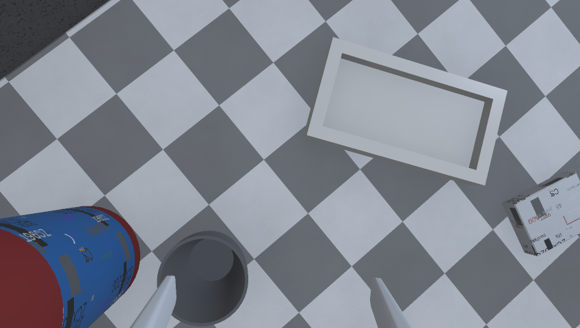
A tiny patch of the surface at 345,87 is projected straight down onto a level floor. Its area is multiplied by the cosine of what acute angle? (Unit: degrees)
around 0°
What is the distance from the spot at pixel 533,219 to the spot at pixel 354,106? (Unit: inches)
around 6.0 inches
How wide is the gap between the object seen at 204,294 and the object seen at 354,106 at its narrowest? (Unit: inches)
around 3.3 inches
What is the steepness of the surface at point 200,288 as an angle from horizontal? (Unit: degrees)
around 76°
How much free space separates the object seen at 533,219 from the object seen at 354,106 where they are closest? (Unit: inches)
around 1.1 inches
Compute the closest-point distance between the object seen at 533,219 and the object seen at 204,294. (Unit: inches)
around 7.7 inches
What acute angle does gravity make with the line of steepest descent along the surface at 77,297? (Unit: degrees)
around 0°
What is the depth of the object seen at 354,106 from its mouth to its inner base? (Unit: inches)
around 0.4 inches
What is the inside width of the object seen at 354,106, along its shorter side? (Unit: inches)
around 2.1 inches
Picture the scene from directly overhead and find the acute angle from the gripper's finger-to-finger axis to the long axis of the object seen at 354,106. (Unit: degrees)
around 14°
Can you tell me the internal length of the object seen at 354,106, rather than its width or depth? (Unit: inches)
around 4.4 inches
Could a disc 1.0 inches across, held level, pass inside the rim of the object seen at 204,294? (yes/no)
yes
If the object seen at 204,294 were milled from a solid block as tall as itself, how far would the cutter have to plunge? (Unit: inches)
around 2.5 inches
